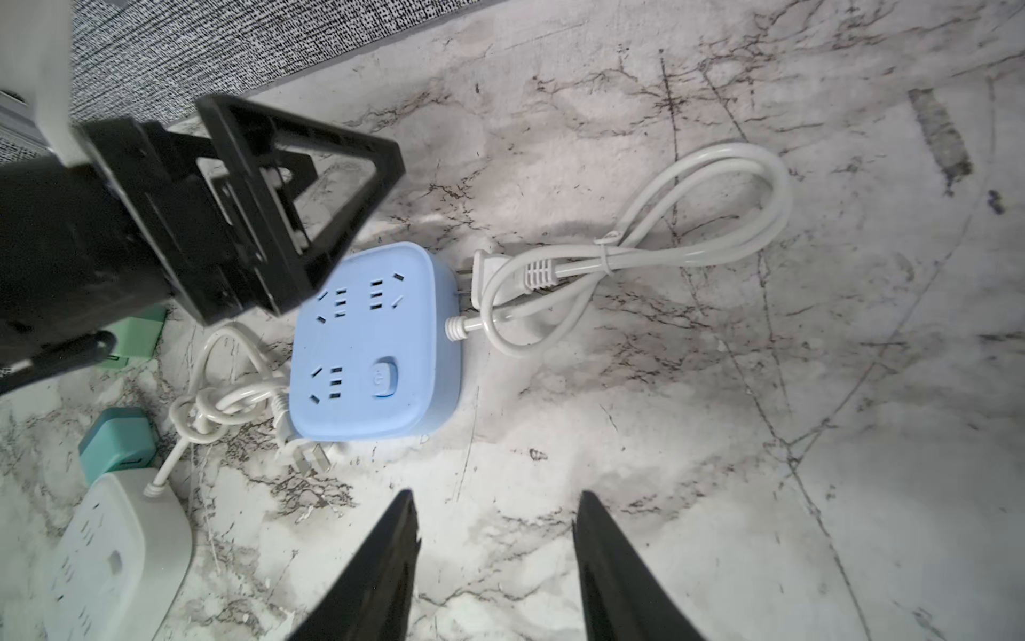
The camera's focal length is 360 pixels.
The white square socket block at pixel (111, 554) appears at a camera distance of 22.8 cm.
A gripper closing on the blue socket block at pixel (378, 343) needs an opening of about 9.9 cm.
